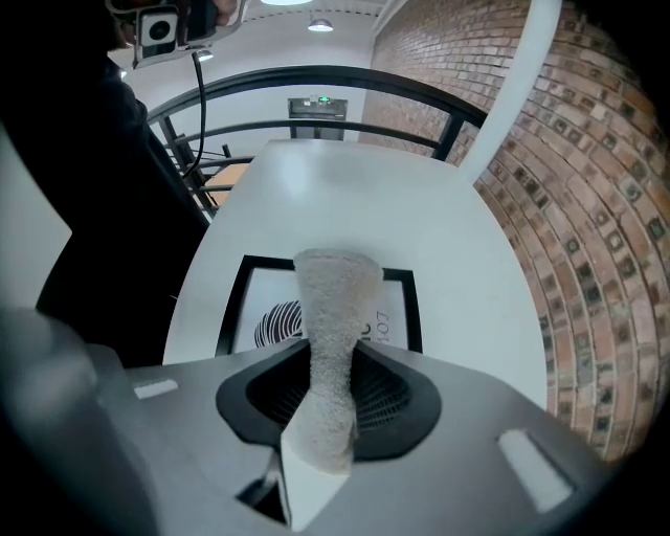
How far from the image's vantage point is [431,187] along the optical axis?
293mm

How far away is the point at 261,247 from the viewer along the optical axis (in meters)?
0.186

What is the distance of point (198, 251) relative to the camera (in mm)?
177

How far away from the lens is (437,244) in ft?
0.694

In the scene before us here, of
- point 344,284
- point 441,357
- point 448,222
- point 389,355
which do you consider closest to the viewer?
point 389,355

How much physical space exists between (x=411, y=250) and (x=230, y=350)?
0.796 feet

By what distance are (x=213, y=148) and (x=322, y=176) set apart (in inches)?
213.91

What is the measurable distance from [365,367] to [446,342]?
0.412ft

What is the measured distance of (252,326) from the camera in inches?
5.55

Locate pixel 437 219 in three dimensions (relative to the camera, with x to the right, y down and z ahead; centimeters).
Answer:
(17.7, -7.8, 24.0)

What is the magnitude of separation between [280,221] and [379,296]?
0.535 feet

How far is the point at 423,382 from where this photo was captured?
5.3cm

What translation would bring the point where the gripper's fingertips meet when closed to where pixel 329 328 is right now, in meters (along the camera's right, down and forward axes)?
(0.003, -0.011, -0.006)

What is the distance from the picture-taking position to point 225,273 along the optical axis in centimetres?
16.6

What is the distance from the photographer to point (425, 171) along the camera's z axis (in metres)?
0.332

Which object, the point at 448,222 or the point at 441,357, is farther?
the point at 448,222

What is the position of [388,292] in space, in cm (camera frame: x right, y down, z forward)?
(6.0, 3.2, 17.0)

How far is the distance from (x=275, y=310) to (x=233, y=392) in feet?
0.358

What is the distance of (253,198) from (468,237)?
0.376 meters

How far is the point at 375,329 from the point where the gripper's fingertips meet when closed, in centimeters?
6.5

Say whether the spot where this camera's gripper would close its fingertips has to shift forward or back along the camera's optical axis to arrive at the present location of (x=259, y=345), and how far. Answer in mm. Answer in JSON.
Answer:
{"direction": "forward", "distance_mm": 26}

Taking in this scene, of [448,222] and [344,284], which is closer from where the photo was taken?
[344,284]

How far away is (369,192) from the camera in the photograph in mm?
257

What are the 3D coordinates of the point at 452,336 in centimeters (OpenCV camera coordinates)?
(13.6, 8.3, 14.8)

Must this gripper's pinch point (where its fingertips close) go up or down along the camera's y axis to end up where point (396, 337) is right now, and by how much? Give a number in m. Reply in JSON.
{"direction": "down", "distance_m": 0.022}

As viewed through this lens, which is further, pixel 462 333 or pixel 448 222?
pixel 448 222

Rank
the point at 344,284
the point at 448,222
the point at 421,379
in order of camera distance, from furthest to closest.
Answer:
the point at 448,222
the point at 344,284
the point at 421,379
